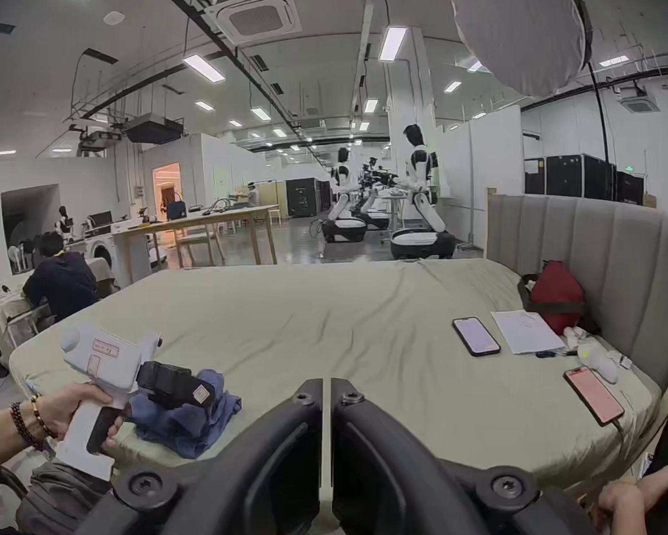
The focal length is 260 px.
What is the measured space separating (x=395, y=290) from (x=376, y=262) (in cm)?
41.1

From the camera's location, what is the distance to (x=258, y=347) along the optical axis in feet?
1.971

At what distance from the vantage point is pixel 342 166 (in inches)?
150.95

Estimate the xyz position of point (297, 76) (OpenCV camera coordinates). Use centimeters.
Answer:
(-114.0, -620.4, 681.7)

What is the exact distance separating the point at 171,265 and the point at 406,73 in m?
6.620

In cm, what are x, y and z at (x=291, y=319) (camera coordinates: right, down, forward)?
(-12.7, 15.4, 74.3)

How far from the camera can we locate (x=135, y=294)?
1.029 meters

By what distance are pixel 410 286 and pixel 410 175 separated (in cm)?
204.5

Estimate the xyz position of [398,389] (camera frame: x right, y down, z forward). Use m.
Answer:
(0.123, 0.229, 0.437)

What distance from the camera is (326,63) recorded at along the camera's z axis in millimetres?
6115

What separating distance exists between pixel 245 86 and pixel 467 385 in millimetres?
9029

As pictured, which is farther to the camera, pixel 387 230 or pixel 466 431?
pixel 387 230

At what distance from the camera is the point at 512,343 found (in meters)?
0.511

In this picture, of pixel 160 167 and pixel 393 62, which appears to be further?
pixel 160 167

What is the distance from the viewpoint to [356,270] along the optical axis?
1201 mm

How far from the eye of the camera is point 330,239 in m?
4.168

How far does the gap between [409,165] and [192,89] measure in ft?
26.596

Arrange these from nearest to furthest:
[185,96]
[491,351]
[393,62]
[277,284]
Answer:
[491,351] → [277,284] → [393,62] → [185,96]

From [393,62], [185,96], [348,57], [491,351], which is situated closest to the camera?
[491,351]

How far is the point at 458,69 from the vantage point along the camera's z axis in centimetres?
561.6

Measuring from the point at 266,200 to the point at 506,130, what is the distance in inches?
284.75

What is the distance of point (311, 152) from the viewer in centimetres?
816.8

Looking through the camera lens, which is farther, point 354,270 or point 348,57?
point 348,57
